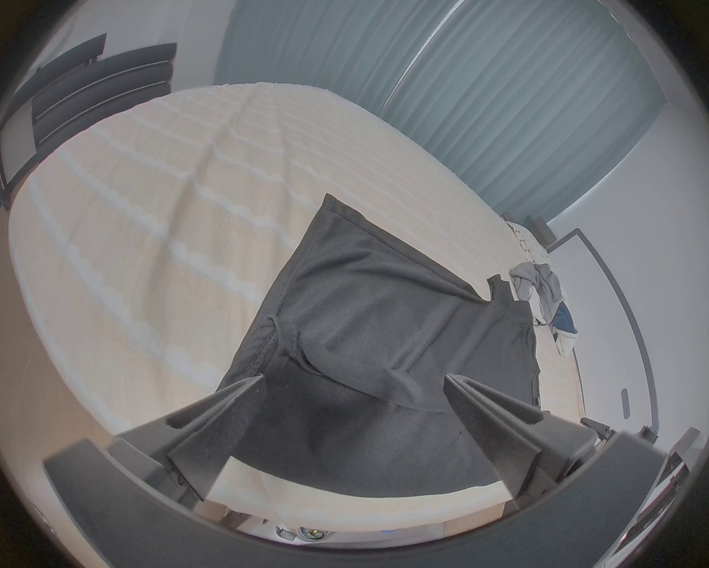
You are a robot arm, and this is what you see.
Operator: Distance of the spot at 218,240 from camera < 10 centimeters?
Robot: no
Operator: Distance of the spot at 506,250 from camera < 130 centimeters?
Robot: yes
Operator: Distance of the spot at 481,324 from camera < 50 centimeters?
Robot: yes
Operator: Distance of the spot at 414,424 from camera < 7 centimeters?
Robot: no
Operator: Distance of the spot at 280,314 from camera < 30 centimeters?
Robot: yes
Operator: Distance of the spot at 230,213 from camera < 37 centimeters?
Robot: yes
